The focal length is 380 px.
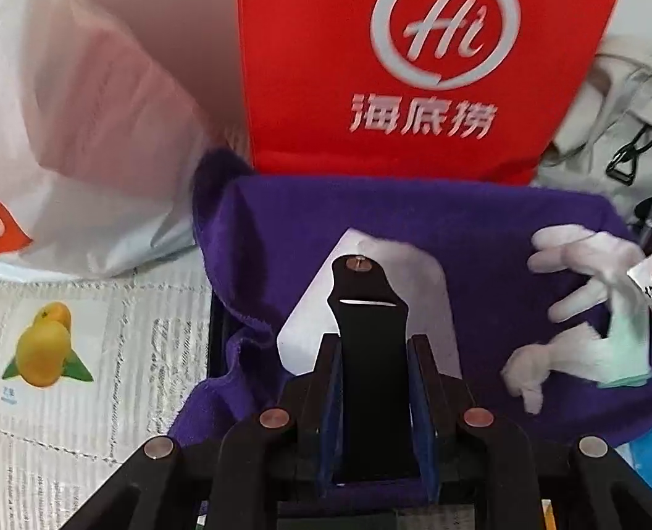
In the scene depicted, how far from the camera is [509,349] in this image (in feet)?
0.761

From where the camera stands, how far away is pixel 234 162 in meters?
0.254

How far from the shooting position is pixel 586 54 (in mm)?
173

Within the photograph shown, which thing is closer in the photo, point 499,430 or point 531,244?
point 499,430

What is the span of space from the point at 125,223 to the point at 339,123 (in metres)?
0.147

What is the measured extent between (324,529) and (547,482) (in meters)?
0.104

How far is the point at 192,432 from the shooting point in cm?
16.5

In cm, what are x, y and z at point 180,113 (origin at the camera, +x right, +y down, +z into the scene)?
(-9.3, -9.2, 21.1)

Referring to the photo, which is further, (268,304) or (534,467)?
(268,304)

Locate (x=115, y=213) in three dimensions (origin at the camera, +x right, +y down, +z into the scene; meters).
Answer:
(-0.122, -0.028, 0.193)

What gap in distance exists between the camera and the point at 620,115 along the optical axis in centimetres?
23.0

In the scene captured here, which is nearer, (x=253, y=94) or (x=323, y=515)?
(x=323, y=515)

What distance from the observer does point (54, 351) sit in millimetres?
214

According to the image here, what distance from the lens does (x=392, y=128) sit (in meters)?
0.230

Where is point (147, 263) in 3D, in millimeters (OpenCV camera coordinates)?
(-131, 0, 257)

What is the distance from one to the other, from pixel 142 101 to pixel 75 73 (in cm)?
5.3

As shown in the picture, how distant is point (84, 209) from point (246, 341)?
0.113 m

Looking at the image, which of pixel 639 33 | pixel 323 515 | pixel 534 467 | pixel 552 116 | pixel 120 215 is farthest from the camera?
pixel 639 33

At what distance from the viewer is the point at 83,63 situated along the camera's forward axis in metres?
0.129

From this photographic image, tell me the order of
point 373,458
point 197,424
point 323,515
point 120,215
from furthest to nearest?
point 120,215 > point 197,424 > point 323,515 > point 373,458

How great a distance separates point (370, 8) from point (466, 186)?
0.501 feet

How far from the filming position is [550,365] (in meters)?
0.211

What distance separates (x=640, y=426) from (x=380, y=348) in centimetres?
21.2
